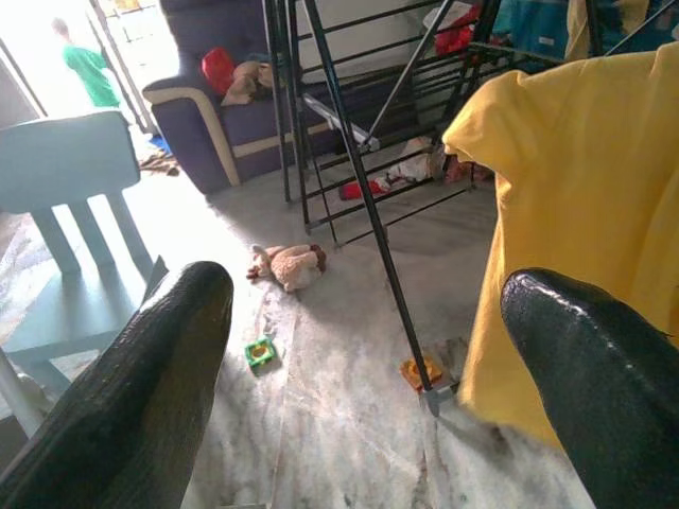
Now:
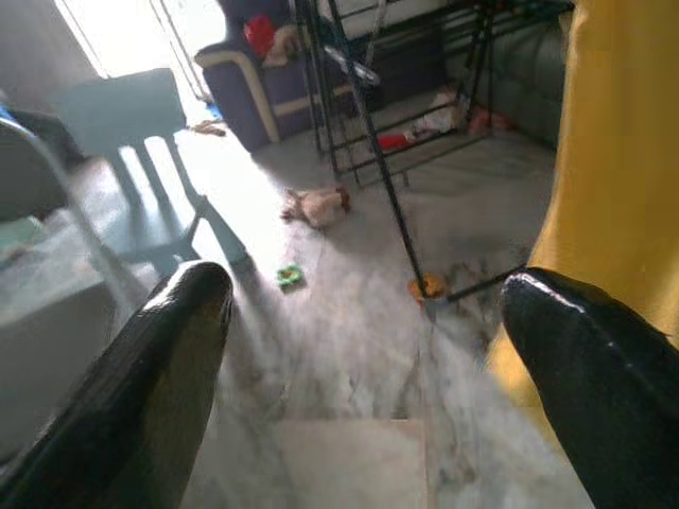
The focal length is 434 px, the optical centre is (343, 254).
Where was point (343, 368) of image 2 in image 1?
[335, 480]
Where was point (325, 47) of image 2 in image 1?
[305, 97]
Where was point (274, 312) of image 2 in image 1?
[245, 402]
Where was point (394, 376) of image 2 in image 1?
[398, 491]
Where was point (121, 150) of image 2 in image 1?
[56, 208]
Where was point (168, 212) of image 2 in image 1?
[112, 283]
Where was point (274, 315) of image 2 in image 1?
[245, 407]
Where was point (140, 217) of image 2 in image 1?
[76, 291]
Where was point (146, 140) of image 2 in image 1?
[90, 199]
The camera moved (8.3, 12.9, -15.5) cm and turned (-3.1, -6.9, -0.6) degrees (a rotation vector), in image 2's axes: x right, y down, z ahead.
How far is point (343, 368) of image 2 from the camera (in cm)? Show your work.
Match in image 1: (335, 480)
Lens distortion: small
With the camera's turn undone = (335, 480) rotated by (3.1, 6.9, 0.6) degrees = (385, 452)
Shift in y = 452 − 368 = 84 px
Pixels from centre = 452 − 254 = 198 px
Depth = (focal length × move down − pixels from centre × move ahead) / shift = (434 × 12.9 − 198 × (-15.5)) / 84 = (5598.6 − (-3069)) / 84 = 8667.6 / 84 = 103.2 cm
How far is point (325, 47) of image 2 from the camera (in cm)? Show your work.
Match in image 1: (305, 97)
Lens distortion: small
With the camera's turn undone = (305, 97) rotated by (3.1, 6.9, 0.6) degrees = (359, 70)
Shift in x = 359 − 325 = 34 px
Pixels from centre = 359 − 343 = 16 px
Depth = (focal length × move right − pixels from centre × move ahead) / shift = (434 × 8.3 − 16 × (-15.5)) / 34 = (3602.2 − (-248)) / 34 = 3850.2 / 34 = 113.2 cm
